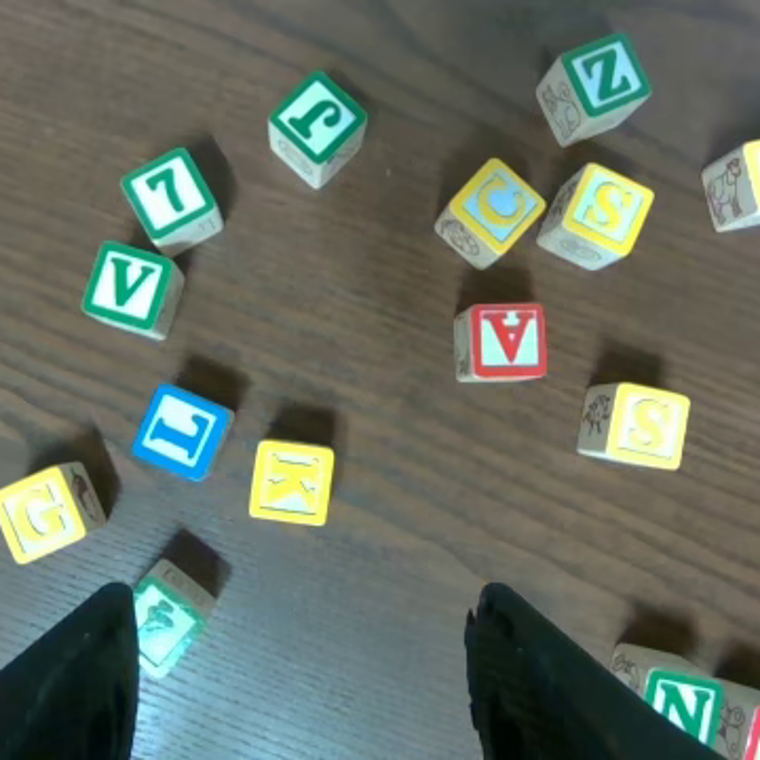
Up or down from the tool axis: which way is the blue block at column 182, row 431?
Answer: down
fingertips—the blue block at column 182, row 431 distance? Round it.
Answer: about 18 cm
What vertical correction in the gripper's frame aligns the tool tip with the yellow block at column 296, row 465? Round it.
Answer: down: 7 cm
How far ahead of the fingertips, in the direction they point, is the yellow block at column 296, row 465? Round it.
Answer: about 15 cm
